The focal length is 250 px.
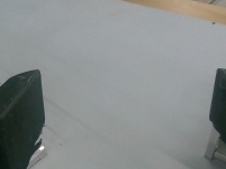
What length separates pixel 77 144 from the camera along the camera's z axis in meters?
0.225

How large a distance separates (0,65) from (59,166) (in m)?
0.184

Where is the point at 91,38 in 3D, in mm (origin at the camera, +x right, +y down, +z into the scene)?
(-31, -68, 360)

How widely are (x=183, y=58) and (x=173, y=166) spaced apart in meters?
0.152

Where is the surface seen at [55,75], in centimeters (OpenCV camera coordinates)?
(-7.1, -1.1, 30.2)

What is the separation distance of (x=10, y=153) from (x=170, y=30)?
327 millimetres

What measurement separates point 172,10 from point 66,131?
321 millimetres

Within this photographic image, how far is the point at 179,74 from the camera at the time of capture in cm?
28.7

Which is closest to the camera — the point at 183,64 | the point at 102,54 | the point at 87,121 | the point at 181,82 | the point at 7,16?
the point at 87,121

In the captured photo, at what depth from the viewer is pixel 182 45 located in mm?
332

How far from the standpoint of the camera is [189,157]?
0.207m

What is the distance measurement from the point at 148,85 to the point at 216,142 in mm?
107

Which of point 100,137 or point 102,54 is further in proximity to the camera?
point 102,54

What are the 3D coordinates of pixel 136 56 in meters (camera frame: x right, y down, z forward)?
(0.031, -0.037, 0.319)

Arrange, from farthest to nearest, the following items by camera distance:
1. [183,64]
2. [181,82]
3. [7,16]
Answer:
[7,16] > [183,64] > [181,82]

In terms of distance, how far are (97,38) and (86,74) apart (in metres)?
0.082

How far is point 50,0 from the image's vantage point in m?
0.474

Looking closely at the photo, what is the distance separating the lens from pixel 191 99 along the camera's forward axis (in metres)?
0.257

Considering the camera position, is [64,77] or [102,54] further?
[102,54]

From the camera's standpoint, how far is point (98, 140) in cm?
22.7

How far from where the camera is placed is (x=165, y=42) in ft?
1.117

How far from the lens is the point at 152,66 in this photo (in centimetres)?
30.3

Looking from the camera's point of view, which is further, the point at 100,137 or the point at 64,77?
the point at 64,77
